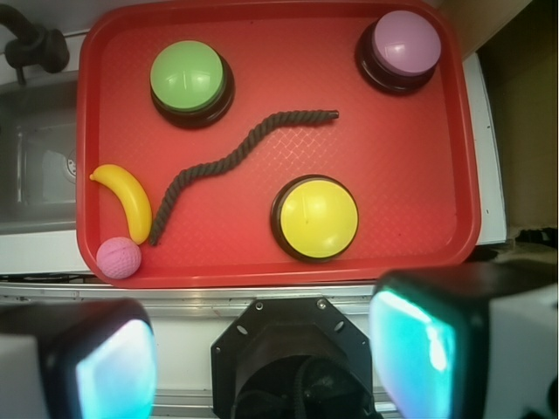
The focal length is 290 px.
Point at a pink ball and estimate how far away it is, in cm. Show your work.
Pixel: (119, 258)
Endpoints: (103, 243), (134, 273)
Size in pixels = √((134 − 103)² + (273 − 243)²) = 43 px
Physical size ≈ 4.1 cm
Depth = focal length × physical size ÷ size in pixels = 290 × 4.1 ÷ 43 = 27.7 cm
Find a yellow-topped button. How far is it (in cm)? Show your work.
Pixel: (316, 218)
Endpoints: (272, 217), (357, 217)
Size in pixels = 357 − 272 = 85 px
Physical size ≈ 7.8 cm
Depth = focal length × physical size ÷ size in pixels = 290 × 7.8 ÷ 85 = 26.6 cm
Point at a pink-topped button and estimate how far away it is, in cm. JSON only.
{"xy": [403, 44], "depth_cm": 27.0}
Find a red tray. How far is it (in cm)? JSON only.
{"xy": [419, 175], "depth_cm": 30.2}
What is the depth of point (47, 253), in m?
0.288
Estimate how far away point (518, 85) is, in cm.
27.7
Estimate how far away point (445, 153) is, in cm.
30.5
